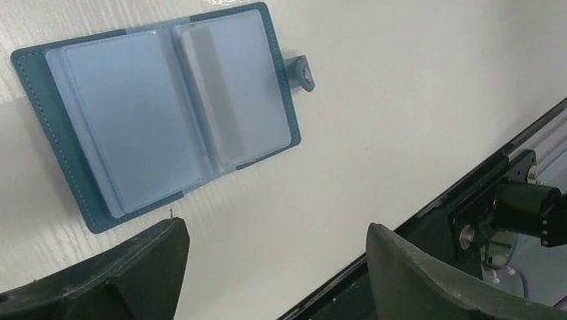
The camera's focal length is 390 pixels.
In this gripper camera view, is the card holder at [154, 110] narrow enough to fit between fingers that open to 7 cm?
Answer: Nope.
Keeping the camera still, which direction would the card holder at [154, 110] have to move to be centred left-to-right in the image? Answer left or right.
Answer: Right.
